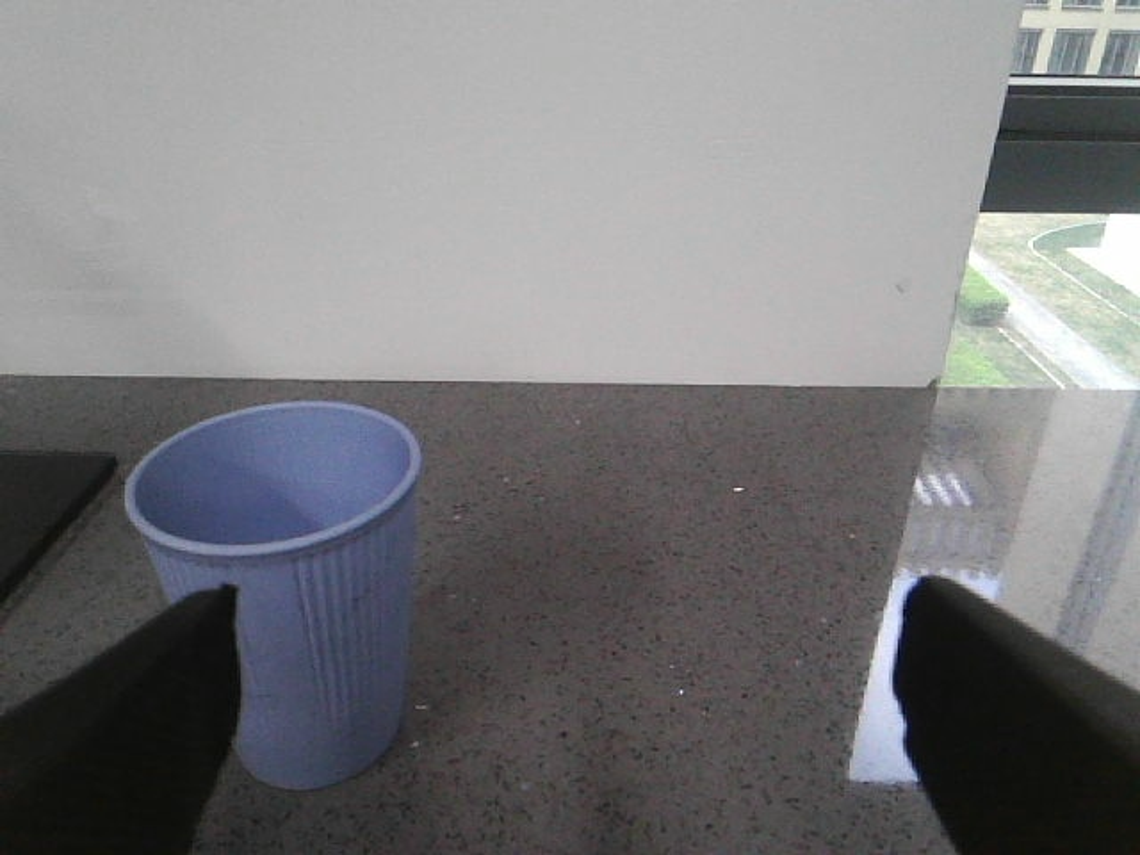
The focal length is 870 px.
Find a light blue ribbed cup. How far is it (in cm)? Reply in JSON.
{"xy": [282, 503], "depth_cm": 29.8}
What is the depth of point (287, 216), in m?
0.510
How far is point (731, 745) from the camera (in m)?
0.305
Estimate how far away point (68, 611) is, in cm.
36.1
